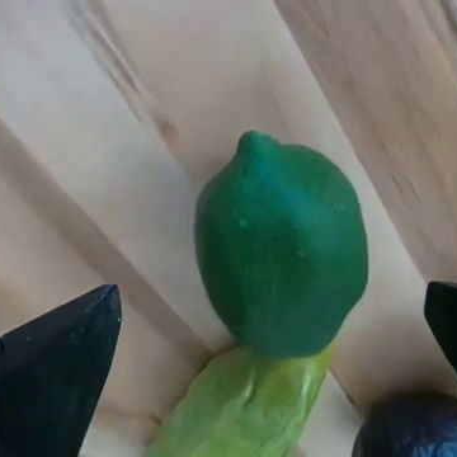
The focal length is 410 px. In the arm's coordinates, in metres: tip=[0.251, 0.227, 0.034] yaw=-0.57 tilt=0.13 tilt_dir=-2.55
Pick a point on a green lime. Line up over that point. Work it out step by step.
Green lime: pixel (281, 245)
Where the gripper would land: (278, 299)
Gap right in the image: about 0.001 m
Gap up in the image: about 0.016 m
Image right, in the arm's axes = (cos(yaw), sin(yaw)) = (cos(-0.57), sin(-0.57)) = (0.842, -0.540)
Image up, in the arm's axes = (-sin(yaw), cos(yaw)) = (0.540, 0.842)
Move = gap right * image right + gap up * image up = 0.001 * (0.842, -0.540) + 0.016 * (0.540, 0.842) = (0.009, 0.013) m
New position = tip + move = (0.251, 0.227) + (0.009, 0.013) = (0.260, 0.240) m
Length of the move = sqrt(0.009^2 + 0.013^2) = 0.016 m
Already lined up (within 0.02 m)? 0.016 < 0.02, so yes
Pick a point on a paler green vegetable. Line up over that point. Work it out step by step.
Paler green vegetable: pixel (243, 406)
Where the gripper would land: (278, 299)
Gap right in the image: about -0.009 m
Gap up in the image: about -0.056 m
Image right, in the arm's axes = (cos(yaw), sin(yaw)) = (cos(-0.57), sin(-0.57)) = (0.842, -0.540)
Image up, in the arm's axes = (-sin(yaw), cos(yaw)) = (0.540, 0.842)
Move = gap right * image right + gap up * image up = -0.009 * (0.842, -0.540) + (-0.056) * (0.540, 0.842) = (-0.038, -0.042) m
New position = tip + move = (0.251, 0.227) + (-0.038, -0.042) = (0.213, 0.185) m
Length of the move = sqrt((-0.038)^2 + (-0.042)^2) = 0.057 m
Already lined up (within 0.02 m)? 0.057 >= 0.02, so no
